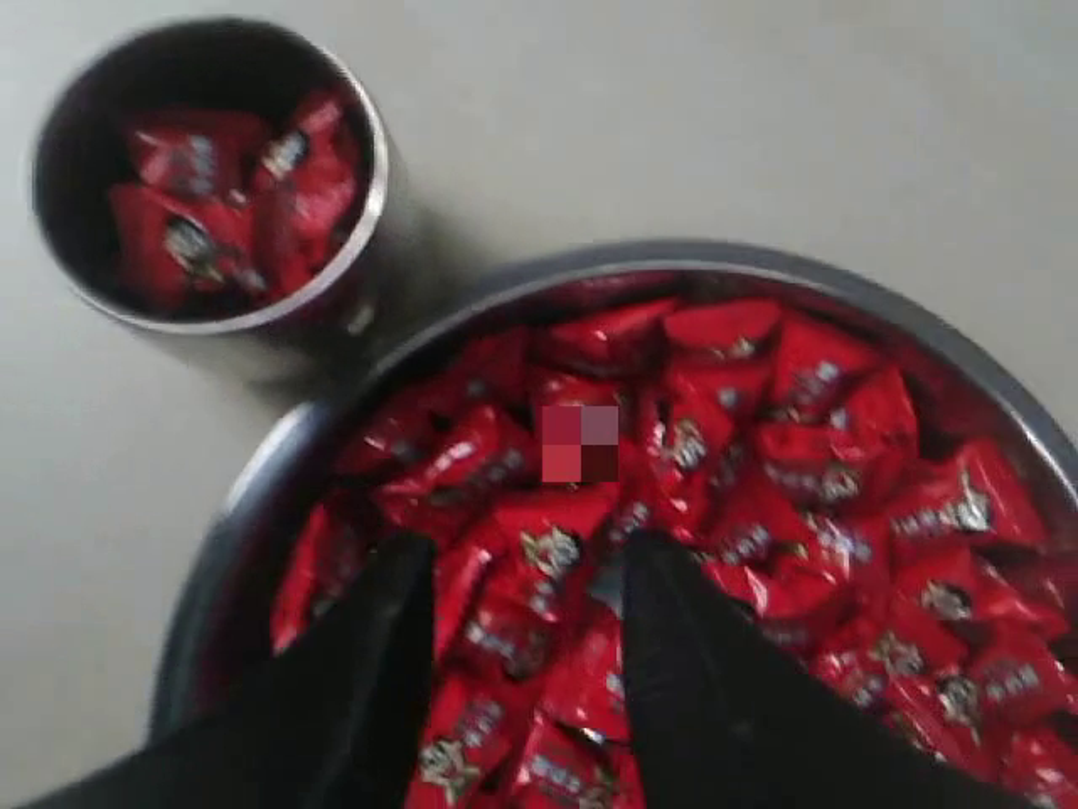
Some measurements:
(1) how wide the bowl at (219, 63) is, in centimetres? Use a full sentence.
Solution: The true width of the bowl at (219, 63) is 6.5cm.
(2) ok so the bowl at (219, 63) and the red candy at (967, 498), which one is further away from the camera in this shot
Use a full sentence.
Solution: Of the bowl at (219, 63) and the red candy at (967, 498), the one with the larger depth is the red candy.
